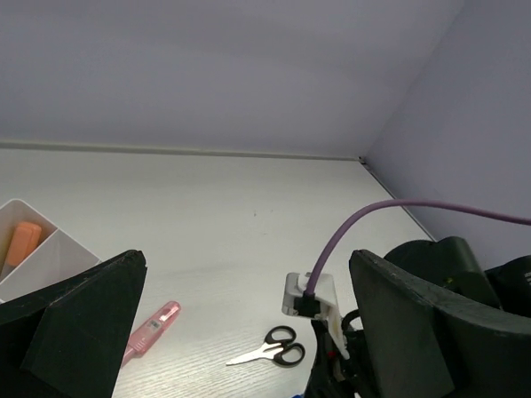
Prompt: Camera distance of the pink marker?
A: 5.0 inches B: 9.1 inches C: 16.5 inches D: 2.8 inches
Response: C: 16.5 inches

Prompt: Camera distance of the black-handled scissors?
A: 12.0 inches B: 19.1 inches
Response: B: 19.1 inches

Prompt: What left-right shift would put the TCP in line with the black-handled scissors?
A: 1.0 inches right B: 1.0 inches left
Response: A: 1.0 inches right

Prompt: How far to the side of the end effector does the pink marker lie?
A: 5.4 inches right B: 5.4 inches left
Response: B: 5.4 inches left

